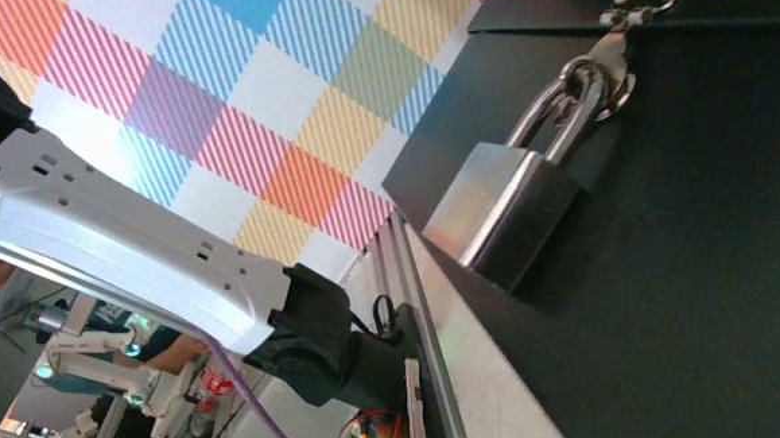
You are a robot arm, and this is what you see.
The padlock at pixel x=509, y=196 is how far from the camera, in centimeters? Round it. Roughly 10cm
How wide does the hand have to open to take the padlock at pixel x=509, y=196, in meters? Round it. Roughly 0.02m
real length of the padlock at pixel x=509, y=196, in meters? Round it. Roughly 0.05m
